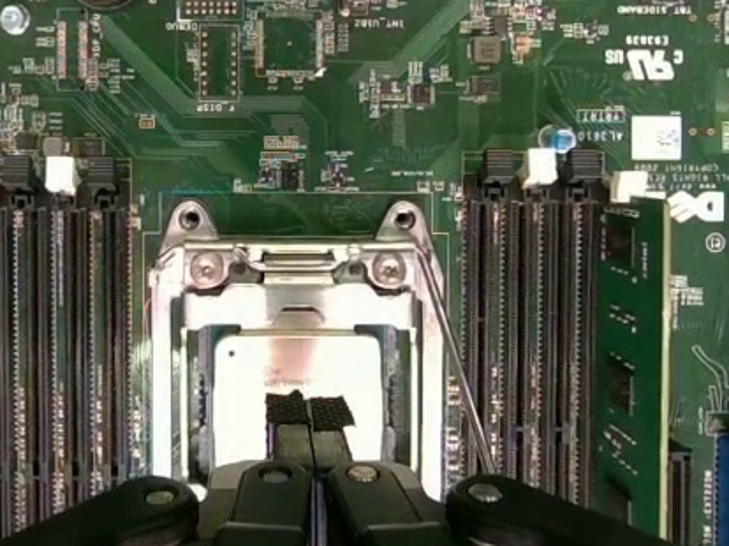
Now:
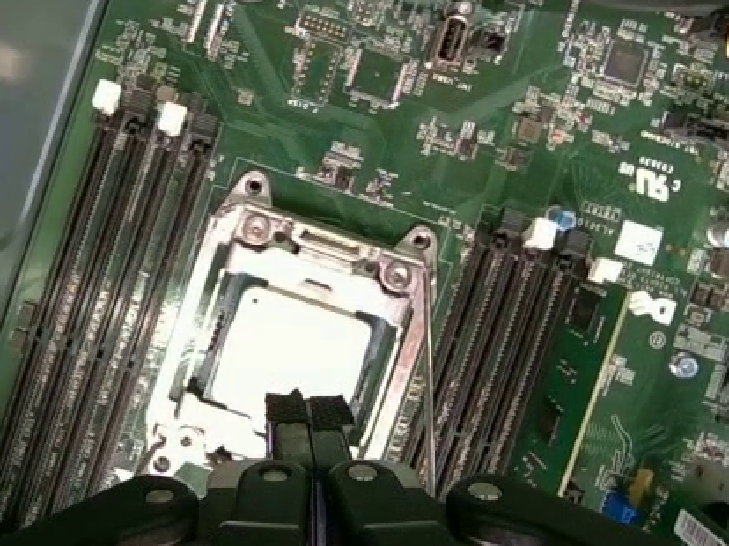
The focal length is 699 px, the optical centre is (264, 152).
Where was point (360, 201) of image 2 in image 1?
[319, 196]
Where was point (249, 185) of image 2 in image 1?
[184, 220]
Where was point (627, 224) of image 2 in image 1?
[636, 120]
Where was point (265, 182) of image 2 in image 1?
[201, 210]
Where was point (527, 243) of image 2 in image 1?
[527, 183]
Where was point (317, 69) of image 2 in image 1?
[218, 60]
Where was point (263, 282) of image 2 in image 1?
[234, 328]
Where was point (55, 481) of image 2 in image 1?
out of view
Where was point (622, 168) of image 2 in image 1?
[609, 57]
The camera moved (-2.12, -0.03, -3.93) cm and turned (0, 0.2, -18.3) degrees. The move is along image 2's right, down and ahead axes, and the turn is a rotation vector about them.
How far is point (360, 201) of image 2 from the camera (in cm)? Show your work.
Same point in image 1: (319, 196)
Lens distortion: small
Without the rotation = (319, 196) rotated by (0, -0.2, 18.3) degrees = (300, 211)
Parallax in x = 300 - 360 = -60 px
Pixels from centre = 300 - 264 = 36 px
Depth = (focal length × move right - pixels from centre × move ahead) / parallax = (699 × (-2.12) - 36 × (-3.93)) / (-60) = (-1481.88 - (-141.48)) / (-60) = -1340.4 / (-60) = 22.3 cm
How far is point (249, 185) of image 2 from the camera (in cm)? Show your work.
Same point in image 1: (184, 220)
Lens distortion: small
Without the rotation = (184, 220) rotated by (0, -0.2, 18.3) degrees = (164, 191)
Parallax in x = 164 - 249 = -85 px
Pixels from centre = 164 - 264 = -100 px
Depth = (focal length × move right - pixels from centre × move ahead) / parallax = (699 × (-2.12) - (-100) × (-3.93)) / (-85) = (-1481.88 - 393) / (-85) = -1874.88 / (-85) = 22.1 cm
